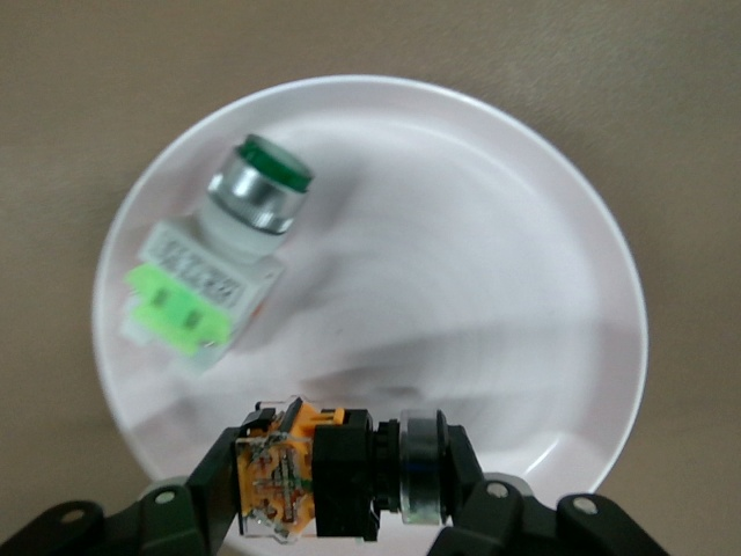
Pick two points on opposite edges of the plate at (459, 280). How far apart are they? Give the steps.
True size ≈ 17.3 cm
Edge pixels: (99, 267), (643, 302)
Size in pixels = √((643 − 99)² + (302 − 267)²) = 545 px
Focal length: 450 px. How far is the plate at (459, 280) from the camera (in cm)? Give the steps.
Depth = focal length × true size ÷ size in pixels = 450 × 17.3 ÷ 545 = 14.3 cm
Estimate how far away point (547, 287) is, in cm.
15.2
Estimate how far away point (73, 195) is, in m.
0.163
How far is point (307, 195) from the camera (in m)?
0.153
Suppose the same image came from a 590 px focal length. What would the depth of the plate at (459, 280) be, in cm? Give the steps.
Depth = focal length × true size ÷ size in pixels = 590 × 17.3 ÷ 545 = 18.7 cm
